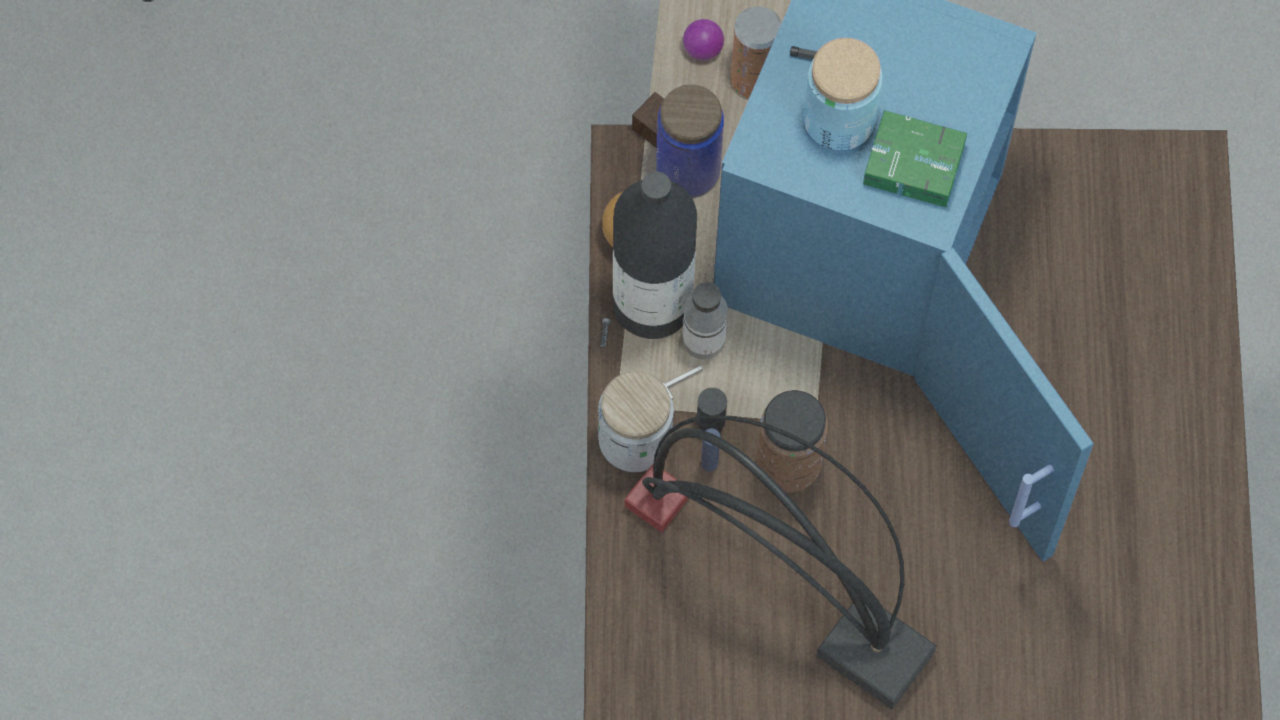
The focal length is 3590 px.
The direct distance between the box seen at (915, 158) and the jar seen at (690, 138) works out to 1 ft.
Measured point to point, the cylinder seen at (710, 453) and point (217, 455) are 4 ft apart.
Along the camera's viewing axis, the box seen at (915, 158) is 12 ft out.
The distance between the camera and the jar seen at (690, 138) comes out to 13 ft.
Point (781, 409) has a depth from the camera of 12 ft.
Point (795, 326) and point (337, 536) sit about 4 ft from each other.
The camera sees the cylinder seen at (710, 453) at a depth of 13 ft.
From the camera's viewpoint, the closer of point (337, 536) and point (795, 326) is point (795, 326).
